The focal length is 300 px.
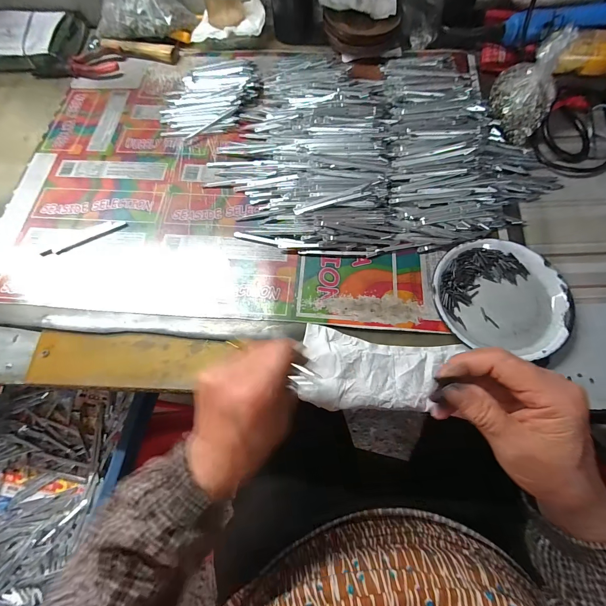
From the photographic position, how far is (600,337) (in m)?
0.308

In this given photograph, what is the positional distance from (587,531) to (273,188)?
16.20 inches

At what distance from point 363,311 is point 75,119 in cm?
51.4

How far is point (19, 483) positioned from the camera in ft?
1.405

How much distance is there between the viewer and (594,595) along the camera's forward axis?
20.8 centimetres

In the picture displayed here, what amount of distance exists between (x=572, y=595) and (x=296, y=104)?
21.78 inches

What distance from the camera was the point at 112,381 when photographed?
310mm

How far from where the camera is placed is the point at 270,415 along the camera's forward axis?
0.700 feet

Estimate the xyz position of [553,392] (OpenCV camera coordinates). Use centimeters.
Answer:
(15.0, 5.3, 18.2)

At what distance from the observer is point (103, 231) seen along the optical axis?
38.2cm

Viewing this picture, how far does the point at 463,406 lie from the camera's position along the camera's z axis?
20.2 centimetres

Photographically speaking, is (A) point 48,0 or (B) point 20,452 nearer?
(B) point 20,452

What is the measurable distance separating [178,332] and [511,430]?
29.6cm

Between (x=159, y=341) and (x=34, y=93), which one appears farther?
(x=34, y=93)

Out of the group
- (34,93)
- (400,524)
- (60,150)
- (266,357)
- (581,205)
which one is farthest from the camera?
(34,93)

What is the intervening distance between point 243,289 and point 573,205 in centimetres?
42.1

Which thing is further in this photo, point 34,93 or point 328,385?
point 34,93

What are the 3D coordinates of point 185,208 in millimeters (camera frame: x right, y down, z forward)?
(-151, -123, 392)

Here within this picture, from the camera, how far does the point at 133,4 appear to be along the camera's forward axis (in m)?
0.467

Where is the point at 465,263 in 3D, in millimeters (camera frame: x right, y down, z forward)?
(180, -44, 339)

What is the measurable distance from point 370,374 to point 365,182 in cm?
21.7

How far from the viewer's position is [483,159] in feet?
1.178

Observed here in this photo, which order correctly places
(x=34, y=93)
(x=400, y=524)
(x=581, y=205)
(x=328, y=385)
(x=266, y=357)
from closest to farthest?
(x=266, y=357), (x=328, y=385), (x=400, y=524), (x=581, y=205), (x=34, y=93)
